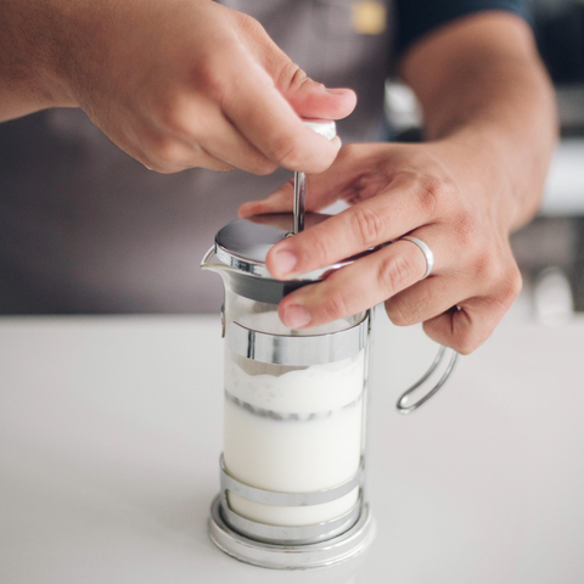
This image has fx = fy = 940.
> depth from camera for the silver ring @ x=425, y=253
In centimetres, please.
About 45.9 centimetres.
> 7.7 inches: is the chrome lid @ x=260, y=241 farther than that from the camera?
yes
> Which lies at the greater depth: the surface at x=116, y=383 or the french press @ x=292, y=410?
My answer is the surface at x=116, y=383.
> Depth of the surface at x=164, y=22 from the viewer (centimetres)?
Approximately 40.6 centimetres.
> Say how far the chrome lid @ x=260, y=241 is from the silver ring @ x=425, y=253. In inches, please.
3.5 inches
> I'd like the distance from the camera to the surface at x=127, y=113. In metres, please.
Roughly 0.418 metres.
